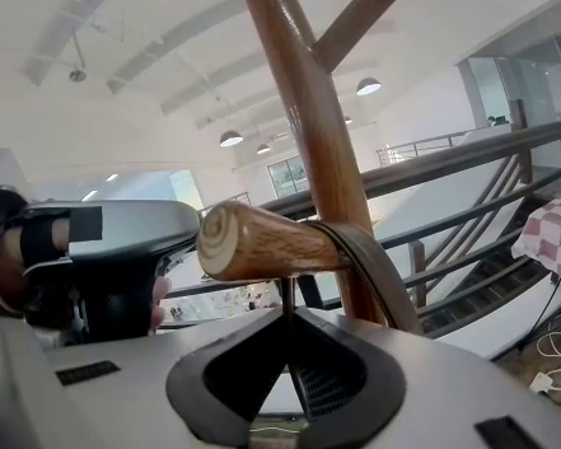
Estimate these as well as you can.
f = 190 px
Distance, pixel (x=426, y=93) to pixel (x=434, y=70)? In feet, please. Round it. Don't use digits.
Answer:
two feet
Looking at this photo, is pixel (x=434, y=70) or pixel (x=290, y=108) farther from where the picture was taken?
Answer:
pixel (x=434, y=70)
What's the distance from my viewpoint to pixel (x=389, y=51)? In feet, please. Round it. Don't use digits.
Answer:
ten feet
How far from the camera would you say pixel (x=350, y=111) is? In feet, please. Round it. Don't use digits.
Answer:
seventeen feet
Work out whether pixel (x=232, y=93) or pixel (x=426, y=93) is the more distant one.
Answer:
pixel (x=232, y=93)
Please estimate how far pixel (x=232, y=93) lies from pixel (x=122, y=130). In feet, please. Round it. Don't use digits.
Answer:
eight feet
